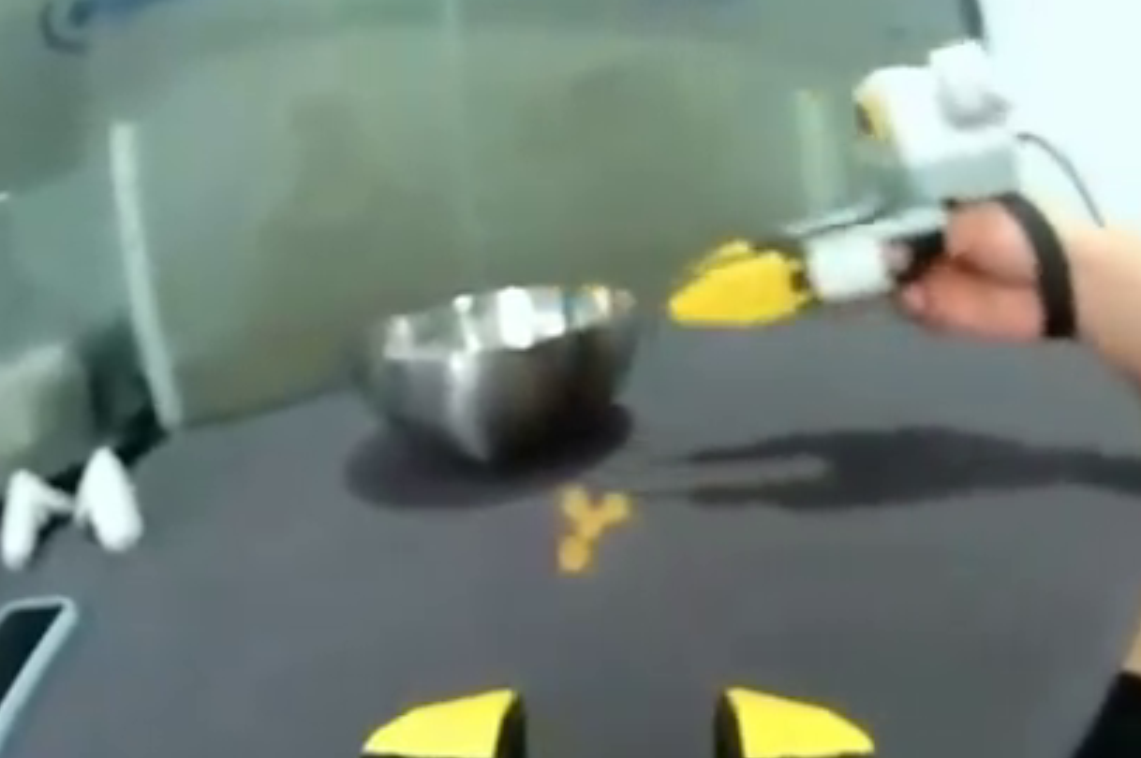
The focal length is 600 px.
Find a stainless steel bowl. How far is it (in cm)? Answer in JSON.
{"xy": [487, 374], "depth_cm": 30.7}
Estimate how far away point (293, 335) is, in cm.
62.6
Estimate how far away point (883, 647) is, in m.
0.192
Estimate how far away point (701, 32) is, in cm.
74.3
